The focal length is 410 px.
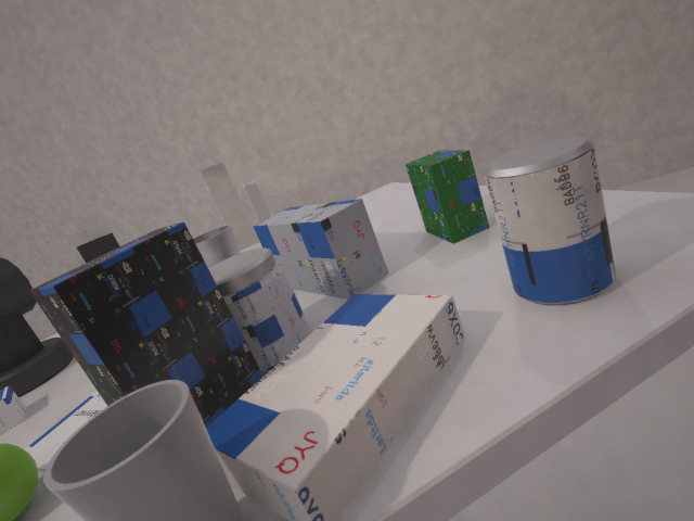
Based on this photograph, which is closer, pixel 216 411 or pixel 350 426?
pixel 350 426

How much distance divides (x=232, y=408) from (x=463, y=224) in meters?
0.338

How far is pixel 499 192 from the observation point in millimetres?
297

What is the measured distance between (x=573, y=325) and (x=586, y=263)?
4.5cm

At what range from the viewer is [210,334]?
0.311m

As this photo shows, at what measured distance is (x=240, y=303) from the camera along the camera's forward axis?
13.77 inches

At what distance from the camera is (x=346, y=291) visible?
451 millimetres

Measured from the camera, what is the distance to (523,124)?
2353mm

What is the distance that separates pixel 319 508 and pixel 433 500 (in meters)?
0.060

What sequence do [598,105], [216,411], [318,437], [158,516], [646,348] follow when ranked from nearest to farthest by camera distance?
[158,516] → [318,437] → [646,348] → [216,411] → [598,105]

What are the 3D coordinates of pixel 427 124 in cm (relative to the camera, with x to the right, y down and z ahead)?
(48.0, -80.8, 245.0)

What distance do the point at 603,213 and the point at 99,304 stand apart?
33.9 cm

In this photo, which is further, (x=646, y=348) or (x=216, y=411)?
(x=216, y=411)

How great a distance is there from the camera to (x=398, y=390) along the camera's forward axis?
253 mm

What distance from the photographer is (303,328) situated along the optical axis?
0.392 m

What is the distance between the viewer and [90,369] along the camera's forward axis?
0.874ft

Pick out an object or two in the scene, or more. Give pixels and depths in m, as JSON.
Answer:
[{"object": "box", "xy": [448, 194], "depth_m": 0.478}]

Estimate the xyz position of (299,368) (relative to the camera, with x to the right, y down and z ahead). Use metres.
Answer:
(-0.033, 0.076, 0.289)
